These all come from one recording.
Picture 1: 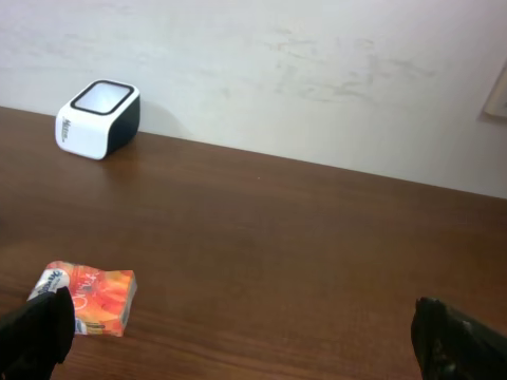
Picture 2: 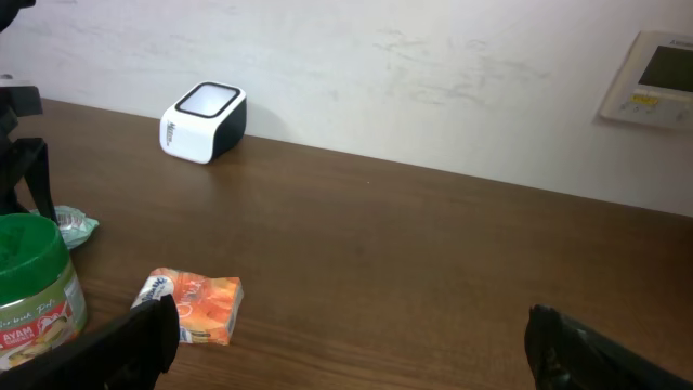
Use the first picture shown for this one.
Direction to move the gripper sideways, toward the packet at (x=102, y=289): left.
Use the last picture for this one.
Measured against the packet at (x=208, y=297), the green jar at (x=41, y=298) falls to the left in the image.
